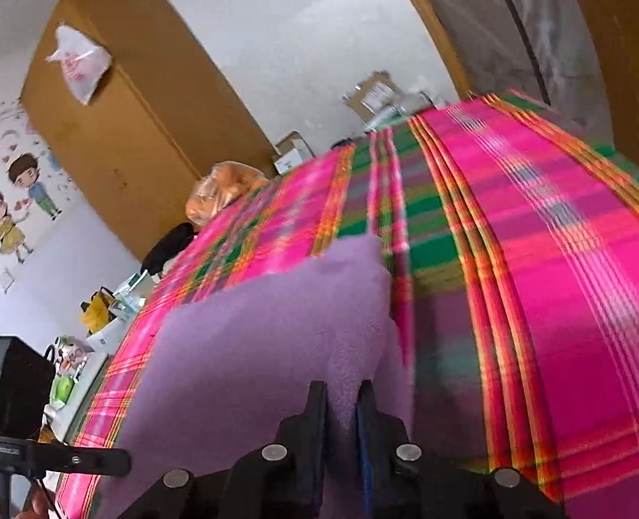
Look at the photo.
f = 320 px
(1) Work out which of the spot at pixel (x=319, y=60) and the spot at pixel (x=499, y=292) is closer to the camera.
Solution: the spot at pixel (x=499, y=292)
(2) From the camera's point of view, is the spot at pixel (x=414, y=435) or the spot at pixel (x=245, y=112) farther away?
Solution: the spot at pixel (x=245, y=112)
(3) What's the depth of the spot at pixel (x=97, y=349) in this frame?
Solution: 121 cm
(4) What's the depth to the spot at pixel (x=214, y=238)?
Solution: 61 cm
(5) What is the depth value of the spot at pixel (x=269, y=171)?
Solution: 155 cm
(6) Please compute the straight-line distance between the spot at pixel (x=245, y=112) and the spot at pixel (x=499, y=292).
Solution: 160 cm
